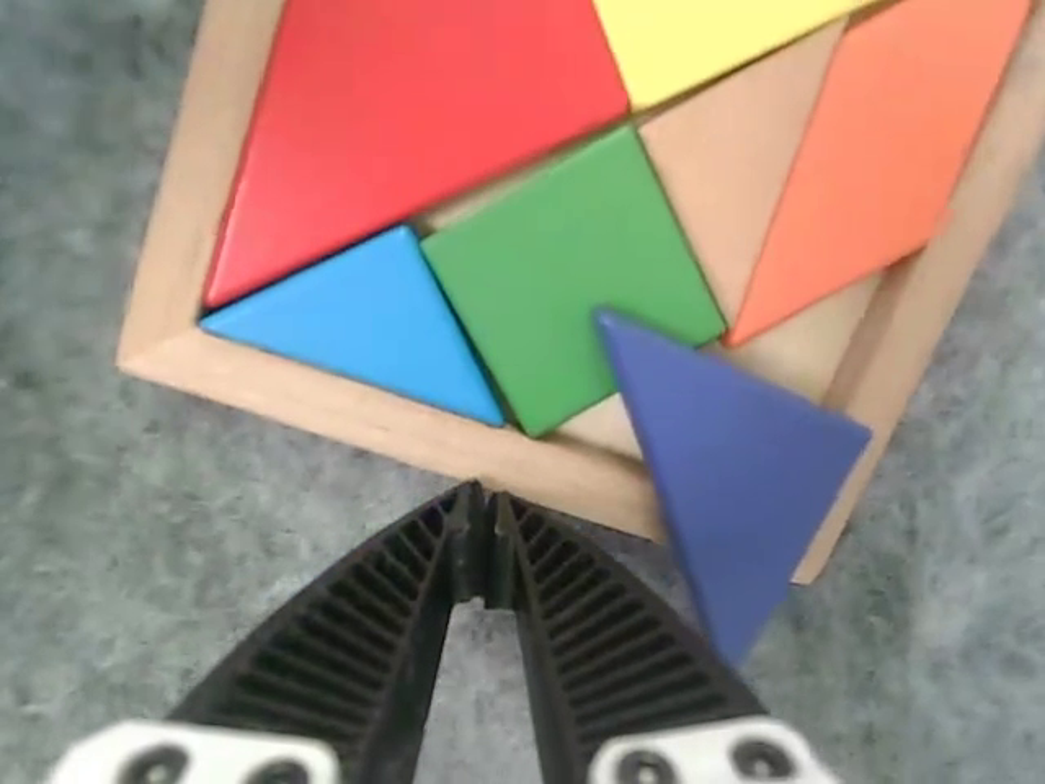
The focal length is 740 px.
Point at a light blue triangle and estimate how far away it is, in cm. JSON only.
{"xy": [360, 325], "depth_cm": 11.5}
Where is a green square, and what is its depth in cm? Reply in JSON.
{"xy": [570, 270], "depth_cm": 11.6}
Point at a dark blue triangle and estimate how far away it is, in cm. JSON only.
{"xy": [725, 458], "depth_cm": 11.9}
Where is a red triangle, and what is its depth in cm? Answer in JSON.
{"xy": [409, 115], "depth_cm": 10.8}
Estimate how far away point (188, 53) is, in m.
0.112
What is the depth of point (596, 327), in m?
0.117
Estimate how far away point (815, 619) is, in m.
0.146
